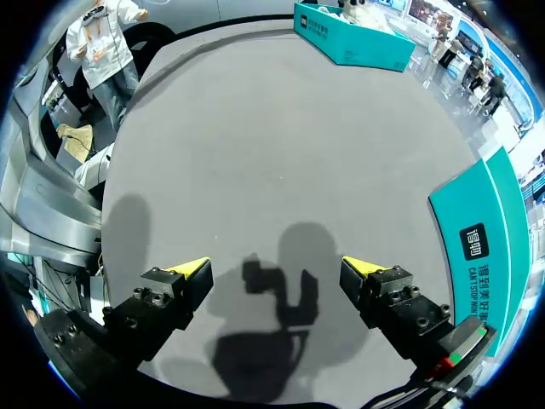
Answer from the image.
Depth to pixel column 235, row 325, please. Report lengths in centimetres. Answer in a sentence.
I'd estimate 18.2 centimetres.
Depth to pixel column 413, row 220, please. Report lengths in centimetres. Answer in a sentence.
I'd estimate 22.8 centimetres.
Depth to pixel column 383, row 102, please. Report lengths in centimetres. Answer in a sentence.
I'd estimate 32.9 centimetres.
